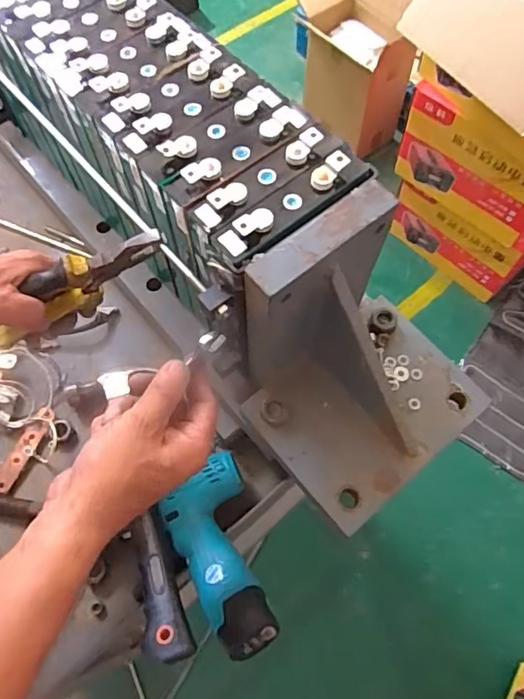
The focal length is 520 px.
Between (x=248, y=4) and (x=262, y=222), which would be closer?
(x=262, y=222)

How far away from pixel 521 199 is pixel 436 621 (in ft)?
3.069

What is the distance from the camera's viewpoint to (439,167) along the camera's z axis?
123.8 centimetres

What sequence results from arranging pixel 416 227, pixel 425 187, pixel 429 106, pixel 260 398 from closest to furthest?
pixel 260 398, pixel 429 106, pixel 425 187, pixel 416 227

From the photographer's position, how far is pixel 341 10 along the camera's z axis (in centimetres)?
152.0

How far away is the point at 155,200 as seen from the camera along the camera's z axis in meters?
0.431

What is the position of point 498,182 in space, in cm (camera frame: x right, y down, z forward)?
(52.1, -36.7, 114.1)

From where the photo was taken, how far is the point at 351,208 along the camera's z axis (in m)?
0.383

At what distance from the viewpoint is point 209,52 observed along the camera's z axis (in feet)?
1.450

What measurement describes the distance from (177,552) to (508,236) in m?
1.074

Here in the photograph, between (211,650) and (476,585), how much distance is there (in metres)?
0.604

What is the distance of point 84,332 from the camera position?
0.681 m

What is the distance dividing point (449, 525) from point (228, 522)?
0.828 meters

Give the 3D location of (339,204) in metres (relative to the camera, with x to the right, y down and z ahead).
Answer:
(0.058, -0.108, 0.387)

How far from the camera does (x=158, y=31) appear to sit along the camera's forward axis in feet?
1.506

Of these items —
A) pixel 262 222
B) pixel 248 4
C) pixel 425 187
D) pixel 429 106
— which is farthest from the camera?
pixel 248 4

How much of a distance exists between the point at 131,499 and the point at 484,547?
110.3 centimetres

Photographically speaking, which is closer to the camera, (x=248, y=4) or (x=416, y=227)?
(x=416, y=227)

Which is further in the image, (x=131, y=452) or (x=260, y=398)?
(x=260, y=398)

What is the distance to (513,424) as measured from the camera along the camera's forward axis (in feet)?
4.270

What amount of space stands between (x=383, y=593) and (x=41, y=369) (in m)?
0.907

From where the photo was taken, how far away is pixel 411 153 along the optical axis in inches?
50.02

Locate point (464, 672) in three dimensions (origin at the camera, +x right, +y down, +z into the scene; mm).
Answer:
(425, 677, 1084)
